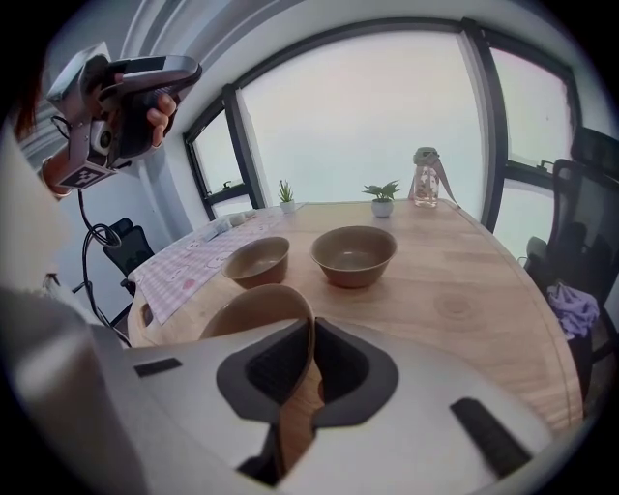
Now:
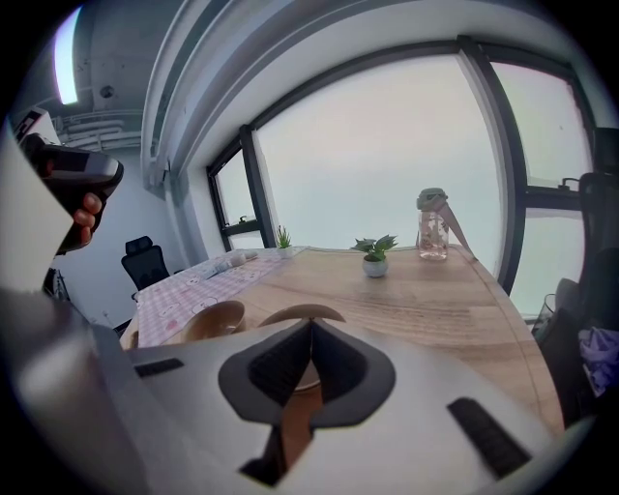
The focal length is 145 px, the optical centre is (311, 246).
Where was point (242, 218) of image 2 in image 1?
[226, 184]
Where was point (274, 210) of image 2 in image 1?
[262, 172]
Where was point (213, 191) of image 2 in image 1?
[191, 159]
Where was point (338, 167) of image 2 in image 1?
[331, 127]
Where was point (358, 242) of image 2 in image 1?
[367, 187]
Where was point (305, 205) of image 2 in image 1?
[296, 165]
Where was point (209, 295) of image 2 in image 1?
[220, 251]
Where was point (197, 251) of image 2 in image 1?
[179, 226]
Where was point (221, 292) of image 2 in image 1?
[234, 245]
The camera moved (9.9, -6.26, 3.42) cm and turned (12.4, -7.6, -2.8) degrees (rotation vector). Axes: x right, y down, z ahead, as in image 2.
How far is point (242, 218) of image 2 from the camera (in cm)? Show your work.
Same point in image 1: (226, 184)
Lens distortion: too large to triangulate
Depth ≈ 153.9 cm
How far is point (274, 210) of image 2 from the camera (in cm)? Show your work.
Same point in image 1: (262, 172)
Lens distortion: too large to triangulate
Depth ≈ 124.0 cm
